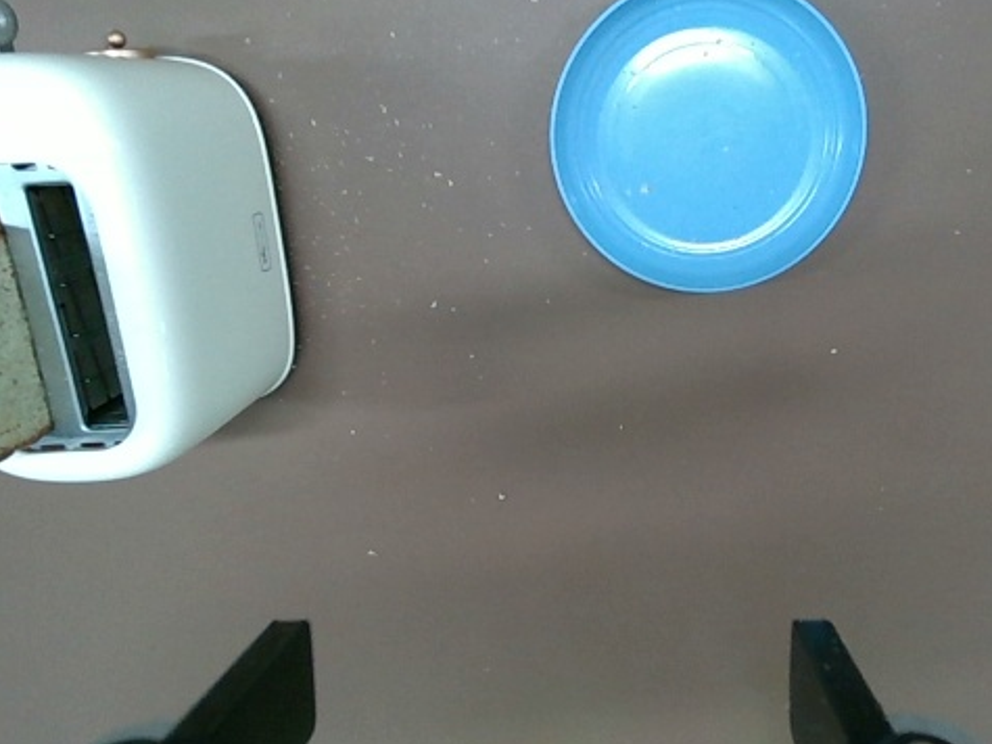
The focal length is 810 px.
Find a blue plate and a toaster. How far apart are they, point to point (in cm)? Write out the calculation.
Blue plate: at (709, 128), depth ≈ 52.4 cm
Toaster: at (172, 291), depth ≈ 41.9 cm
Difference across the image ≈ 31.2 cm
Depth difference = 52.4 − 41.9 = 10.5 cm
Straight-line distance = √(difference across the image² + depth difference²) = √(31.2² + 10.5²) = 32.9 cm
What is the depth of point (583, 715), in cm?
66.4
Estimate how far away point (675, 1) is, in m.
0.50
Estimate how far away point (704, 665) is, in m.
0.65
